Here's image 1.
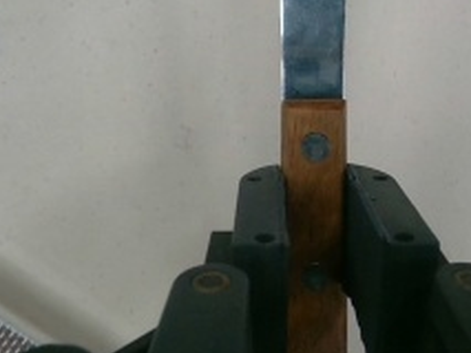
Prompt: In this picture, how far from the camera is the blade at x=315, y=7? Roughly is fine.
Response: 0.09 m

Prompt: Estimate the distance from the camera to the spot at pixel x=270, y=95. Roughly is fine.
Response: 0.14 m

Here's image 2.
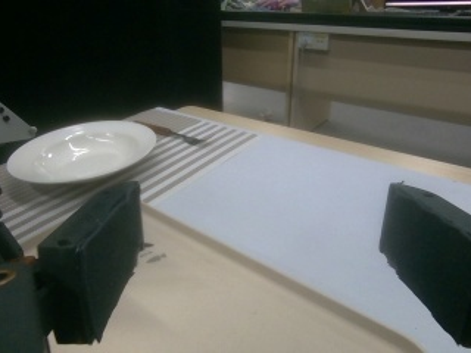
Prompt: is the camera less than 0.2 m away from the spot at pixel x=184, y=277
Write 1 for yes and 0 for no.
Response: 0

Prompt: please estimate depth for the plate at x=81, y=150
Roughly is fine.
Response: 0.53 m

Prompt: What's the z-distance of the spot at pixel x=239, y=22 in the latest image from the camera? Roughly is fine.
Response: 1.44 m

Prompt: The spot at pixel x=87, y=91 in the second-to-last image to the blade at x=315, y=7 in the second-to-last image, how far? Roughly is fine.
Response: 0.07 m

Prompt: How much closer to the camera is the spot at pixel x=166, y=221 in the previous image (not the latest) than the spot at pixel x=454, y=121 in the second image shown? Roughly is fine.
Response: 1.08 m

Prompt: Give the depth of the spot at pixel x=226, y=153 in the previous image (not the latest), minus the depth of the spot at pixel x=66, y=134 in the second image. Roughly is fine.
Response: -0.39 m

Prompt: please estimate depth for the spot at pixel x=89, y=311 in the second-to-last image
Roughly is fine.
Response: 0.14 m

